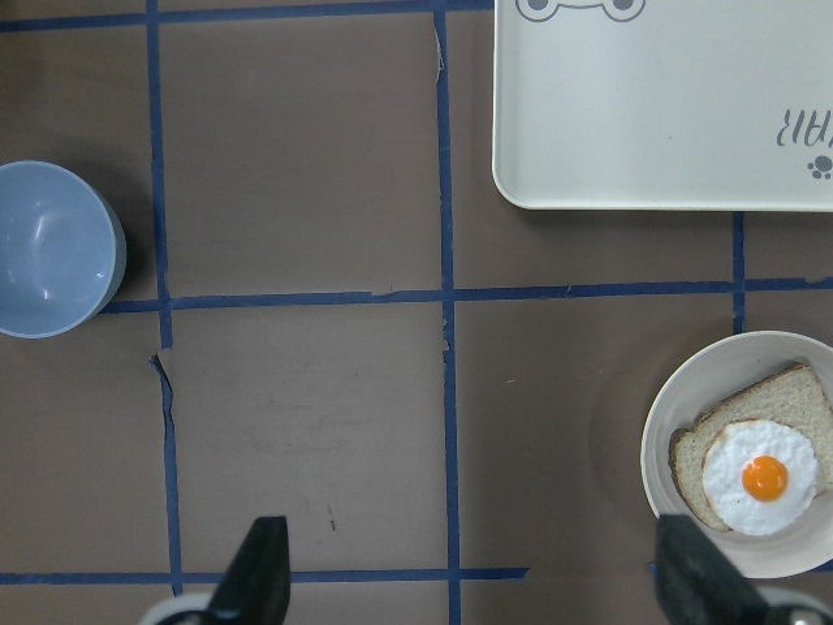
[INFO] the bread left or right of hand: right
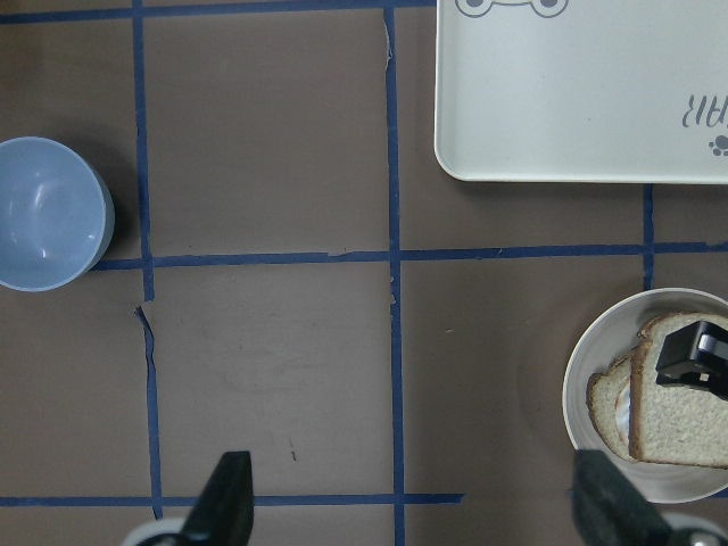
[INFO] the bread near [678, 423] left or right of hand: right
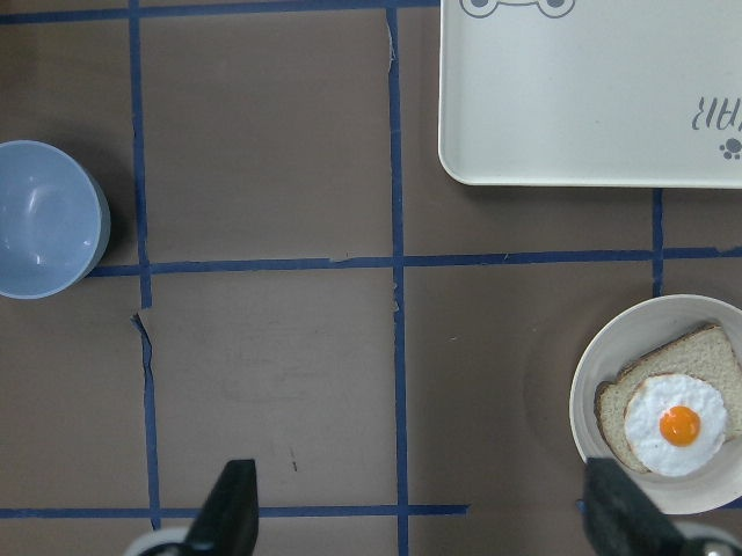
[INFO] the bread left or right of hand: right
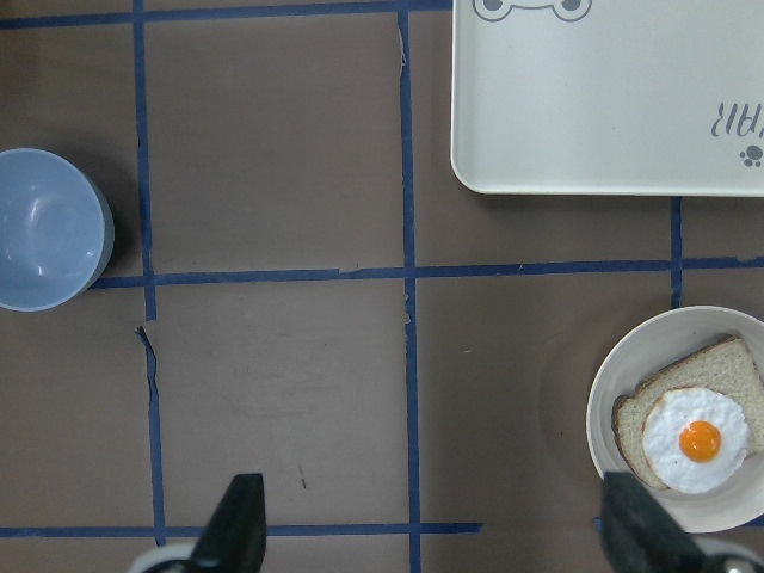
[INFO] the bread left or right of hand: right
